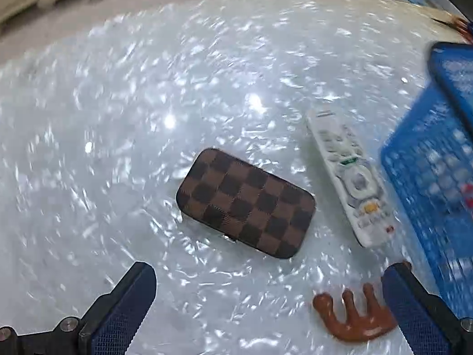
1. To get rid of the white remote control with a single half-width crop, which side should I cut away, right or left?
right
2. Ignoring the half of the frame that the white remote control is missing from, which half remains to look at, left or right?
right
